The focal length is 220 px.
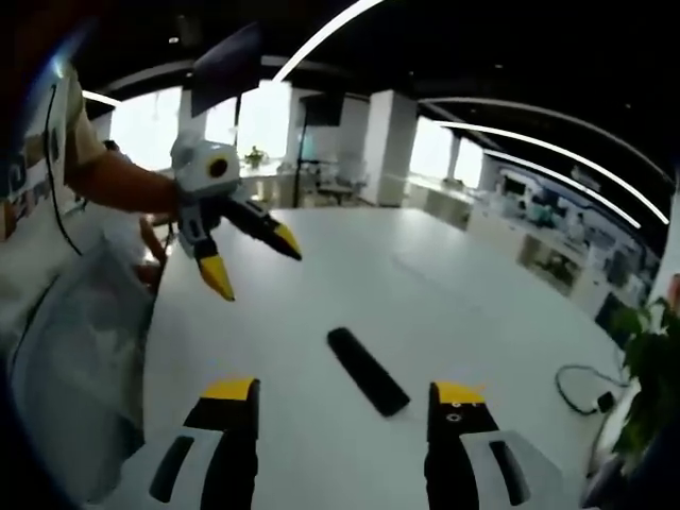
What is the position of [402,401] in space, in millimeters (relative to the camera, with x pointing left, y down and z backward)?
(-71, 153, -229)

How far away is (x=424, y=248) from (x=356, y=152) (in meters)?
3.64

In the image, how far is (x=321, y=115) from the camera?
5.146ft

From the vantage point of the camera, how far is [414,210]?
4.035 feet

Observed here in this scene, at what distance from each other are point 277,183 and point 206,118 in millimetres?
2081

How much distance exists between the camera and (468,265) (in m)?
0.65

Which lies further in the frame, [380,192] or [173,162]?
[380,192]

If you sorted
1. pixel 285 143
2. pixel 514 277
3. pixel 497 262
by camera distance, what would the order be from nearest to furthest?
pixel 514 277, pixel 497 262, pixel 285 143

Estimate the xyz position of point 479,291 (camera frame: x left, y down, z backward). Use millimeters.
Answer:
(-359, 50, -507)

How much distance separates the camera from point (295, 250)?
0.25 meters

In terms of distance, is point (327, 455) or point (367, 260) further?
point (367, 260)

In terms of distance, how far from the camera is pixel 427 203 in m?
3.21

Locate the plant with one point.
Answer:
[650,372]

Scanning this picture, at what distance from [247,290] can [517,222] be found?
3.17 meters

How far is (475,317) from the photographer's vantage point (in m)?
0.41

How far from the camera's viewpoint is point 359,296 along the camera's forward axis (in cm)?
42.7

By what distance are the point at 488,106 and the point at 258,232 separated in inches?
174.13

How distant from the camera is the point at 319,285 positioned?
1.451 feet

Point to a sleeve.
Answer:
(87, 133)
